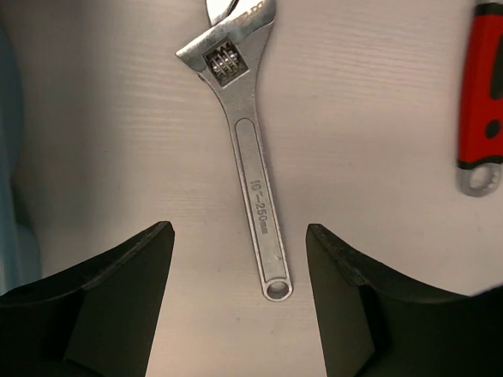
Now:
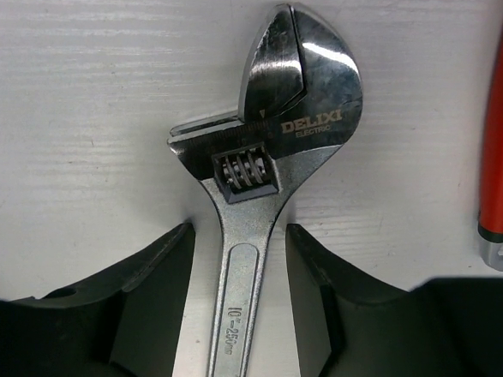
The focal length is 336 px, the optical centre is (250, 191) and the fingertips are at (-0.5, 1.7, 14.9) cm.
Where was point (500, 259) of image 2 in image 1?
[472, 186]
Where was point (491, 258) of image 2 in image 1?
[466, 183]
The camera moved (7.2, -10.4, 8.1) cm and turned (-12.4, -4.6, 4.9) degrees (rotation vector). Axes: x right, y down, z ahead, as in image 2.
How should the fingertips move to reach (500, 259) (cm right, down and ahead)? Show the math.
In image 1: (472, 186)
Lens distortion: small
With the camera's turn undone = (472, 186) rotated by (12.4, 4.6, -4.9) degrees = (517, 87)
Parallax in y = 87 - 259 = -172 px
Pixels from centre = 87 - 191 = -104 px
Depth = (focal length · move down - pixels from centre · move ahead) / parallax = (336 · (-10.4) - (-104) · 8.1) / (-172) = (-3494.4 - (-842.4)) / (-172) = -2652 / (-172) = 15.4 cm
Right of the camera ≈ 11.6 cm
Down from the camera ≈ 3.2 cm
From the fingertips = (right, down, depth) - fingertips = (11.6, 3.2, 15.4) - (-0.5, 1.7, 14.9) = (12.1, 1.5, 0.5) cm
Between the fingers? no
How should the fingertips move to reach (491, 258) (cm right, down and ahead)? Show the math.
In image 1: (466, 183)
Lens distortion: small
With the camera's turn undone = (466, 183) rotated by (12.4, 4.6, -4.9) degrees = (510, 84)
Parallax in y = 84 - 258 = -174 px
Pixels from centre = 84 - 191 = -107 px
Depth = (focal length · move down - pixels from centre · move ahead) / parallax = (336 · (-10.4) - (-107) · 8.1) / (-174) = (-3494.4 - (-866.7)) / (-174) = -2627.7 / (-174) = 15.1 cm
Right of the camera ≈ 11.0 cm
Down from the camera ≈ 3.1 cm
From the fingertips = (right, down, depth) - fingertips = (11.0, 3.1, 15.1) - (-0.5, 1.7, 14.9) = (11.5, 1.4, 0.2) cm
Between the fingers? no
